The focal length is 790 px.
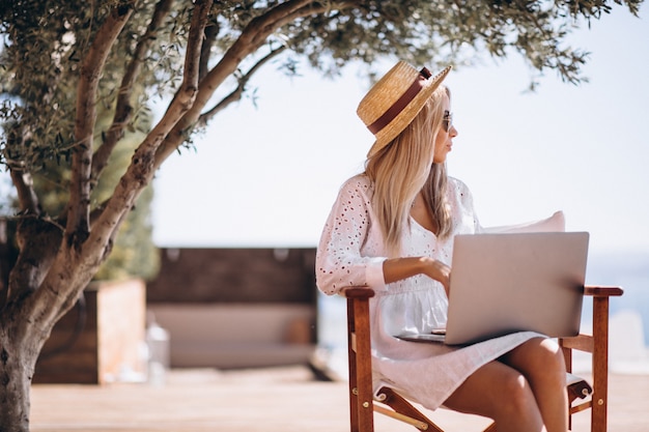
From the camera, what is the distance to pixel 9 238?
770cm

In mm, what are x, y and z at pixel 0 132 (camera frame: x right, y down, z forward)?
(-1246, -323, 3025)

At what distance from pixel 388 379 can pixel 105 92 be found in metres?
2.29

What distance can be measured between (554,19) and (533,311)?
1.50 metres

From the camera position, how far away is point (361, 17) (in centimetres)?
366

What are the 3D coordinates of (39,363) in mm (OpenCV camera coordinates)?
(-2427, 1255, 6707)

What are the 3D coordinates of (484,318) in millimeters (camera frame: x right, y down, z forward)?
(436, 280, 2143)

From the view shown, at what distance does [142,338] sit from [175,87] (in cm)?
784

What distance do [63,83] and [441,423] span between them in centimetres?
248

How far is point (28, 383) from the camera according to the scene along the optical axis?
9.70 ft

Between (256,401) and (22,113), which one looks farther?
(256,401)

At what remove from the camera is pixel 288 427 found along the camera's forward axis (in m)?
4.02

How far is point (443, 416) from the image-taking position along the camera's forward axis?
167 inches

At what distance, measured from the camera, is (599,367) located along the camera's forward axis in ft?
7.86

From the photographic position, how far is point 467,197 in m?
2.78

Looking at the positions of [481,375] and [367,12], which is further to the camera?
[367,12]

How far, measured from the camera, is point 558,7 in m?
2.94

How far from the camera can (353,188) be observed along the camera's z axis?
2475mm

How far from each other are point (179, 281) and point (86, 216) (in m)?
11.6

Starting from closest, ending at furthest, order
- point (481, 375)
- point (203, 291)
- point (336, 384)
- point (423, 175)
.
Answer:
point (481, 375) < point (423, 175) < point (336, 384) < point (203, 291)

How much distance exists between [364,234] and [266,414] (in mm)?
2341

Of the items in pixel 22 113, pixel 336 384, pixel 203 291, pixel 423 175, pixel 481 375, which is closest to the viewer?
pixel 481 375

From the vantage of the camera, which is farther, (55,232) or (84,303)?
(84,303)
